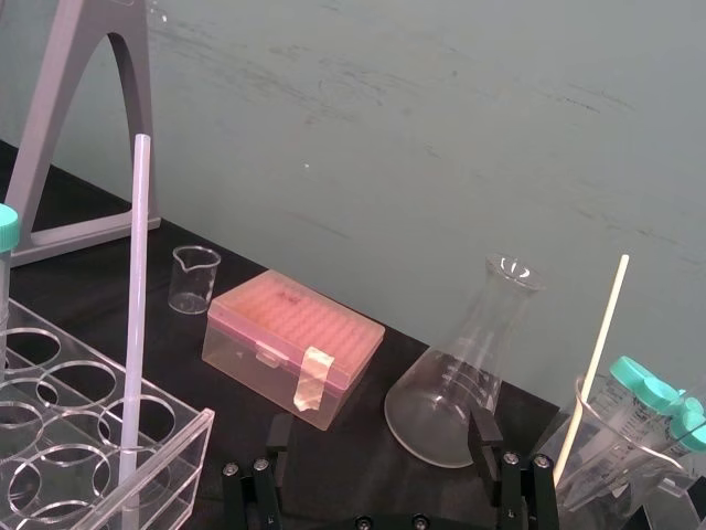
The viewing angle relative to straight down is 66°.
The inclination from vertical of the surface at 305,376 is 2°.
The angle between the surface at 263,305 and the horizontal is 4°.
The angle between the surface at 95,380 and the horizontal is 0°.
